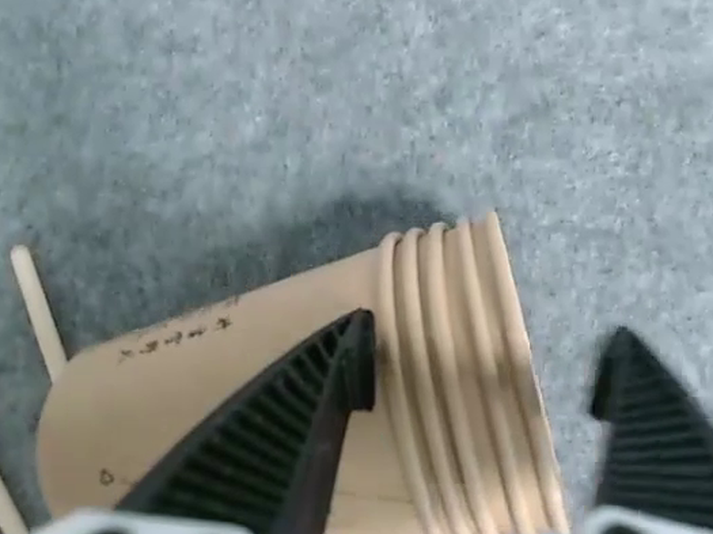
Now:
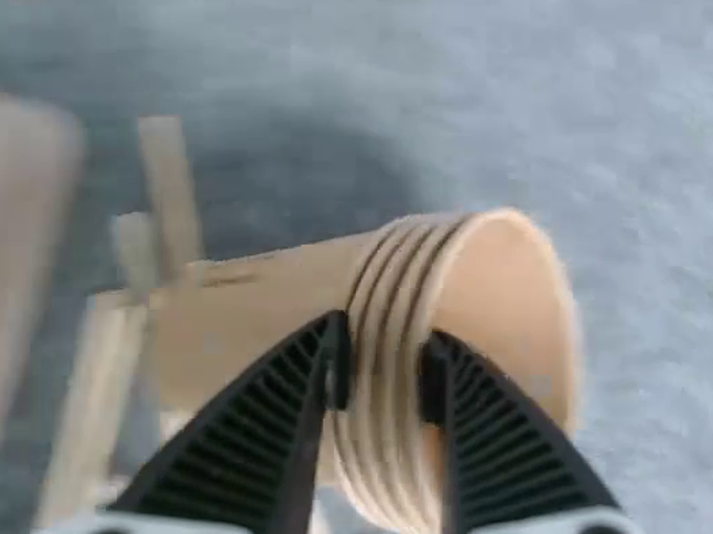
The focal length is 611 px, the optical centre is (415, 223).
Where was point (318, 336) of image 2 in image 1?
on the gripper
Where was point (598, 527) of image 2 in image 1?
on the gripper
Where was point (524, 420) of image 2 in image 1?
on the gripper
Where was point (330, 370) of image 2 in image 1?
on the gripper
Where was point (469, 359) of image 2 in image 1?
on the gripper
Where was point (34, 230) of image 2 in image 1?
out of view
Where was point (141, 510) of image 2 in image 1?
on the gripper
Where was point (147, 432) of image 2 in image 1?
out of view
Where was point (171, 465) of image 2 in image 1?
on the gripper
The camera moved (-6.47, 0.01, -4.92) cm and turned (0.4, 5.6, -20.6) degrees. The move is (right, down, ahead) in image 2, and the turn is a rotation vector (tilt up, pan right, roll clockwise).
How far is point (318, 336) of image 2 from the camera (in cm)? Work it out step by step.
Match in image 1: it moves with the camera, so can't triangulate
Estimated depth ≈ 12.0 cm
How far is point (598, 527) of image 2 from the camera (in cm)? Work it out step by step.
Match in image 1: it moves with the camera, so can't triangulate
Estimated depth ≈ 7.5 cm
